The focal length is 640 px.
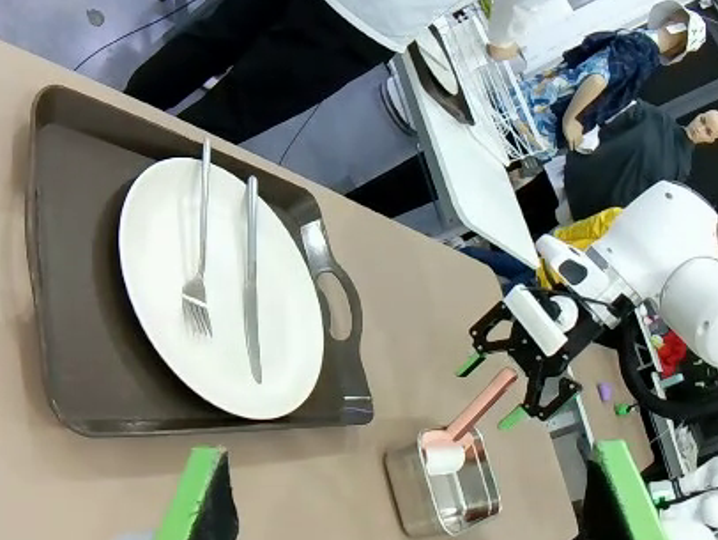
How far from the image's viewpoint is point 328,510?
58.6 cm

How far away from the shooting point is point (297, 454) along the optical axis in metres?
0.59

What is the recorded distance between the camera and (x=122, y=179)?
1.767 feet

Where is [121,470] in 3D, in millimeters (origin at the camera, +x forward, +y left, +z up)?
(422, 171, -141)

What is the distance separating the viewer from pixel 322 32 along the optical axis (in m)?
1.15

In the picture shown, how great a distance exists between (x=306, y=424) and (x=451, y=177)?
95.4 centimetres

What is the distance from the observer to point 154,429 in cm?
44.8

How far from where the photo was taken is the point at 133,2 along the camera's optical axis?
2.05 metres

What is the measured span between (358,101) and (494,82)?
4.258ft

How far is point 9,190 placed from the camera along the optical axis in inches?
17.01

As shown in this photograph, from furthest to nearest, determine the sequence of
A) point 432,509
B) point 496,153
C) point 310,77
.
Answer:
point 496,153 → point 310,77 → point 432,509

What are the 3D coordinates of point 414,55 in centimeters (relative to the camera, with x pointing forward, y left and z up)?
(155.0, -13.5, 53.7)

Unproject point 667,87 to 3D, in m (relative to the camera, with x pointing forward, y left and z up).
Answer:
(3.692, -1.968, 1.187)

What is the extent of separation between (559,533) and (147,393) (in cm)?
87.9

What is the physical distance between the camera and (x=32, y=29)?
5.284 ft

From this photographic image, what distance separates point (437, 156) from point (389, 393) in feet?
2.64

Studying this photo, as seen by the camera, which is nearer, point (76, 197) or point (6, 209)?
point (6, 209)

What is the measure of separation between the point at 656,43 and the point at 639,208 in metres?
2.25

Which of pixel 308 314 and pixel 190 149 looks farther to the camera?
pixel 308 314

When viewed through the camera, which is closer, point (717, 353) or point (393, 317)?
point (717, 353)

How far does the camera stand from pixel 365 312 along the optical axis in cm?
80.8

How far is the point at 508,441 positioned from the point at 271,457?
0.59 metres

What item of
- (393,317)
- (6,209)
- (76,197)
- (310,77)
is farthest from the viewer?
(310,77)
